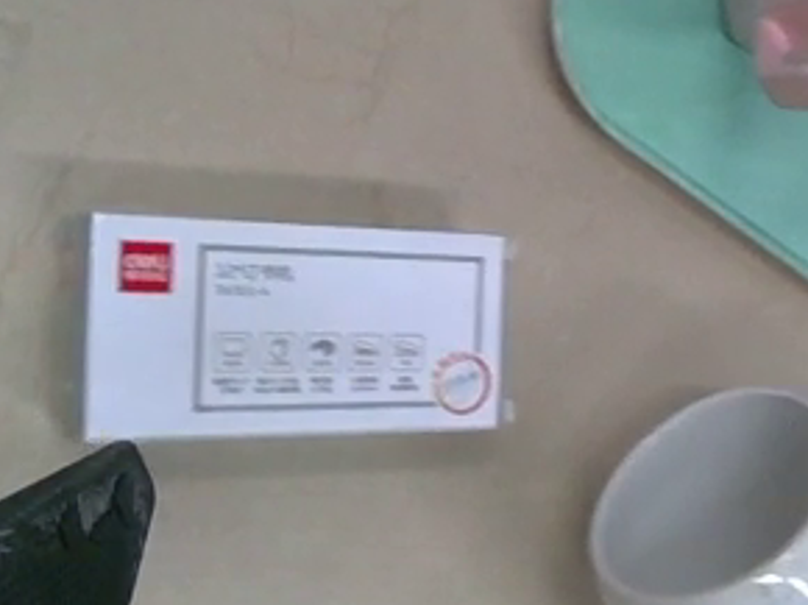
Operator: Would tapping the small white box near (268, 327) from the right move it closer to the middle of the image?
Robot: No.
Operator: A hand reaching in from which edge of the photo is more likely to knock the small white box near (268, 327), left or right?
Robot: Left.
